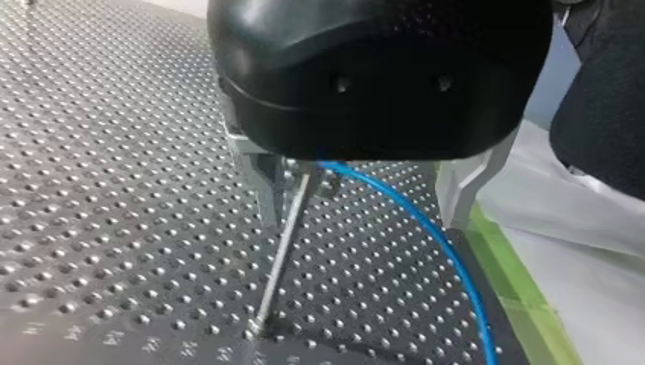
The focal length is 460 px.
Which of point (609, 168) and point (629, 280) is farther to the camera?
point (609, 168)

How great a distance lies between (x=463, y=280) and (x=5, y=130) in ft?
1.290

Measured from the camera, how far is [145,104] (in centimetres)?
48.0

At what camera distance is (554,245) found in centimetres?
49.8

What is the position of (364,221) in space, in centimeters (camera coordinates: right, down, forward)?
(3.3, 2.2, 42.0)

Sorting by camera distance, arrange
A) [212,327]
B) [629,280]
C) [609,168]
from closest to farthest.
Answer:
[212,327] → [629,280] → [609,168]

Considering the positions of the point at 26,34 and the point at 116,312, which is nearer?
the point at 116,312

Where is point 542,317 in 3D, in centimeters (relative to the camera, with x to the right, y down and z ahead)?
(17.6, 9.9, 38.2)

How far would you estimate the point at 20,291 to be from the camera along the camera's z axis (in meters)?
0.257

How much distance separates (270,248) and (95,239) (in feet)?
0.389

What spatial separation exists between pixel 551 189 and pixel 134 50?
59.3 centimetres

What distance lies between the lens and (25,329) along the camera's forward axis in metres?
0.240

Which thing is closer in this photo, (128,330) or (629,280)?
(128,330)

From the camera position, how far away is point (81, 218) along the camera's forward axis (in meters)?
0.317

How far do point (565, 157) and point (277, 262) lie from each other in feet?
2.368

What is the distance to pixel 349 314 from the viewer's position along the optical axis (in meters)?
0.322

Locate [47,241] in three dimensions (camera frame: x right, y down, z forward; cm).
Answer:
(-17.8, 2.8, 29.5)

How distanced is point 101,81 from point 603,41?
0.789 meters

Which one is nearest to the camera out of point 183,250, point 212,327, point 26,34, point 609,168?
point 212,327

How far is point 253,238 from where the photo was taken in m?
0.353

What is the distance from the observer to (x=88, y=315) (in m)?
0.258

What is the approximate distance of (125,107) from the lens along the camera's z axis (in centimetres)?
46.1

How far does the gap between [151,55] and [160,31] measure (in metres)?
0.107
